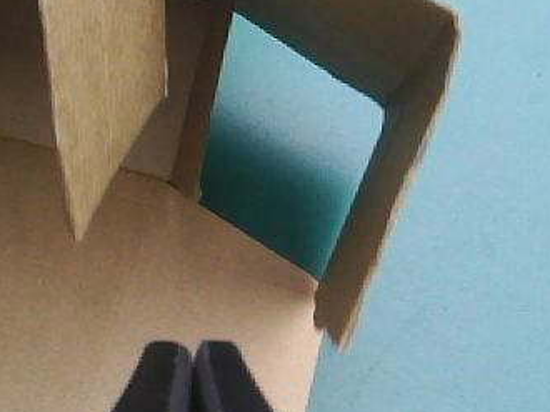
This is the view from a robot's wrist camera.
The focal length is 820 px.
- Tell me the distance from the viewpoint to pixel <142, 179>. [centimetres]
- It's 43.9cm away.
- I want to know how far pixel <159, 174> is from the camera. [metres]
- Pixel <159, 174> sits about 0.437m away.
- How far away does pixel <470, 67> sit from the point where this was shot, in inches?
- Maybe 19.1in.
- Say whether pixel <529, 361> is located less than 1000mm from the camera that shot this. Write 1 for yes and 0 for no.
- 1
